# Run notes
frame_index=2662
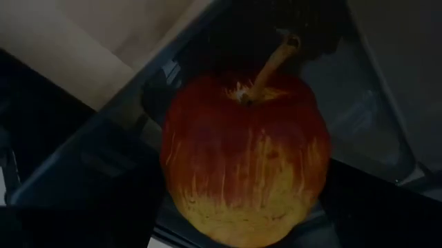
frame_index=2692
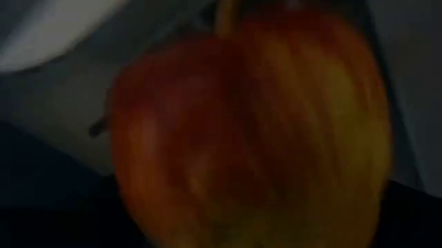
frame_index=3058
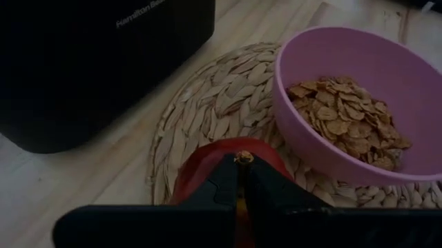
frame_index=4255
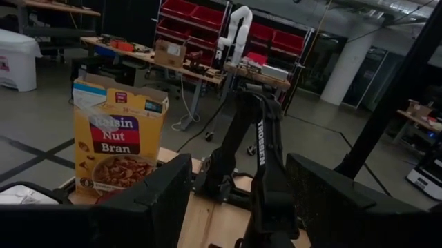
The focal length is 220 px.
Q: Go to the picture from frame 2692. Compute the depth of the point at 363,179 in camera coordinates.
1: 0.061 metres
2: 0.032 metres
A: 1: 0.061 metres
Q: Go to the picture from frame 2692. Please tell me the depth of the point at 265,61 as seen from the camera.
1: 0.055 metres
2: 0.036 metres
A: 1: 0.055 metres
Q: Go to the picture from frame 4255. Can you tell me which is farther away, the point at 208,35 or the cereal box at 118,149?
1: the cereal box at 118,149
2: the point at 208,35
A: 2: the point at 208,35
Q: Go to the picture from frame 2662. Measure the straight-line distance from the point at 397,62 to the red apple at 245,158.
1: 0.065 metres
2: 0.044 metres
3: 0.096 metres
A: 3: 0.096 metres
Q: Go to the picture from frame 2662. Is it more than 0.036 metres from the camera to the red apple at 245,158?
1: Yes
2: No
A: 1: Yes
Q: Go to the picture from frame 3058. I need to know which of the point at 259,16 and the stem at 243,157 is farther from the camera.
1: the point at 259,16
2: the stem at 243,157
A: 1: the point at 259,16
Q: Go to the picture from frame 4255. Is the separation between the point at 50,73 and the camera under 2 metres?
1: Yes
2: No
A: 2: No
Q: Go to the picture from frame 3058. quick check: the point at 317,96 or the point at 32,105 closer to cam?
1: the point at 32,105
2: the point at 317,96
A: 1: the point at 32,105
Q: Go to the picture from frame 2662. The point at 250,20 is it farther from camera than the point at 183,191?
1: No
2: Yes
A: 2: Yes
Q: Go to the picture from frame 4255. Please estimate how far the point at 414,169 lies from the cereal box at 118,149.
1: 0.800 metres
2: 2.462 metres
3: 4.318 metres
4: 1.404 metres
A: 3: 4.318 metres
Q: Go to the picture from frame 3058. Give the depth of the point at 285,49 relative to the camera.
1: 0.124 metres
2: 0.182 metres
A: 2: 0.182 metres
